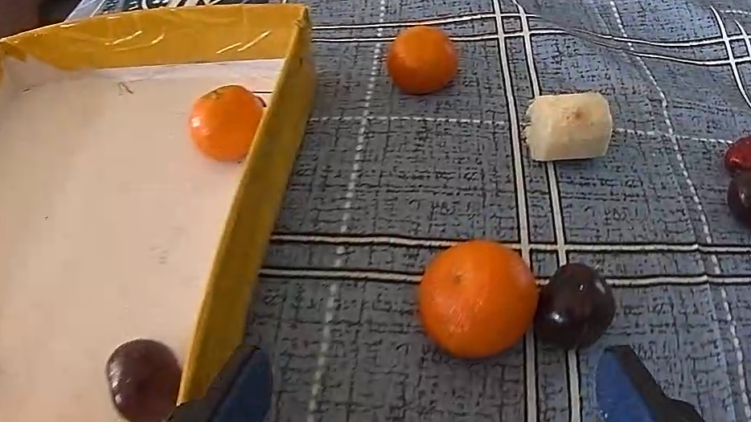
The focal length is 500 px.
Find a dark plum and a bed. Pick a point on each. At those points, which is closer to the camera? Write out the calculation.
Dark plum: at (574, 305), depth ≈ 15.3 cm
Bed: at (679, 38), depth ≈ 27.7 cm
Depths: 15.3 < 27.7
Closer: dark plum
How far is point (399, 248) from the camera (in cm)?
18.6
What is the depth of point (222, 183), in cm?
19.9
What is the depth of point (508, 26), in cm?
26.7
